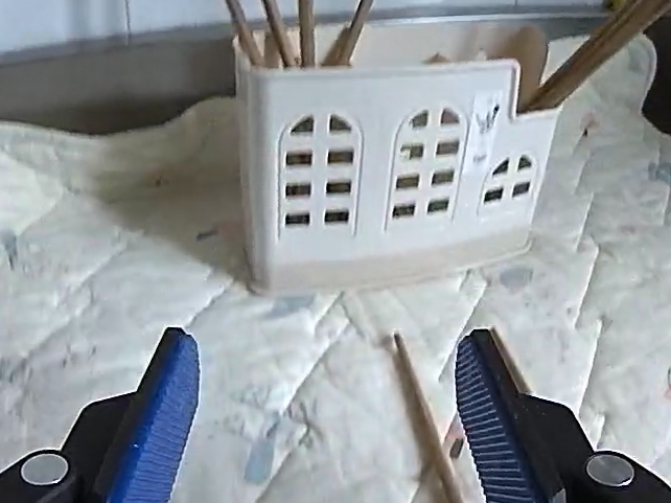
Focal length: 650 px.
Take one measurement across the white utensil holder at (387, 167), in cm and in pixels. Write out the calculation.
True size ≈ 15.7 cm
Edge pixels: (388, 27), (411, 281)
Apparent size = √((411 − 388)² + (281 − 27)²) = 255 px
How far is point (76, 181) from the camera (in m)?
0.441
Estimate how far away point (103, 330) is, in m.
0.346
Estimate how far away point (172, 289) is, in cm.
38.2
